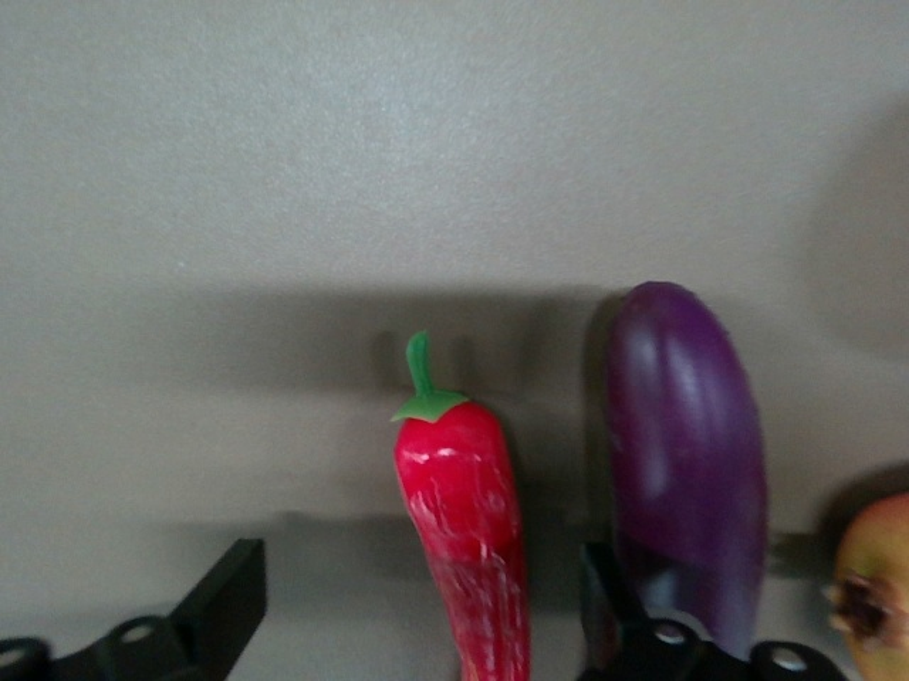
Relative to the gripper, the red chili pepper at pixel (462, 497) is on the right.
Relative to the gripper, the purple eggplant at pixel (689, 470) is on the right.
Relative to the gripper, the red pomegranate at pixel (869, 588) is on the right.
